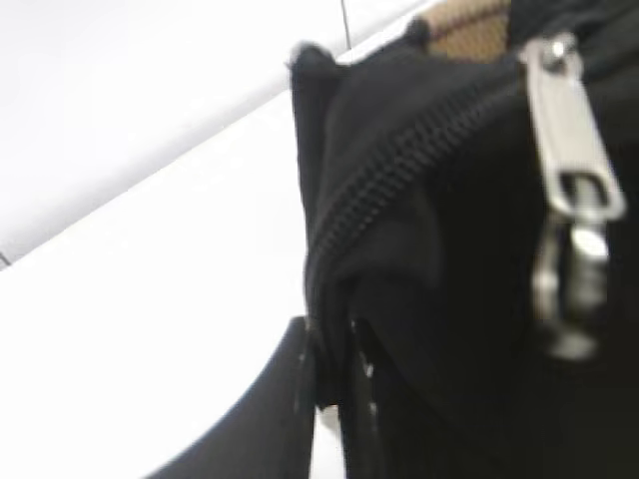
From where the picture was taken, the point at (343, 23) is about 547 millimeters away.
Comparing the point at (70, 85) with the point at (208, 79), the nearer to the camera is the point at (70, 85).
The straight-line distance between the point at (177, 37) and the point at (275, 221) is 206 millimeters.
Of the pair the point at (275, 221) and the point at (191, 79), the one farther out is the point at (191, 79).
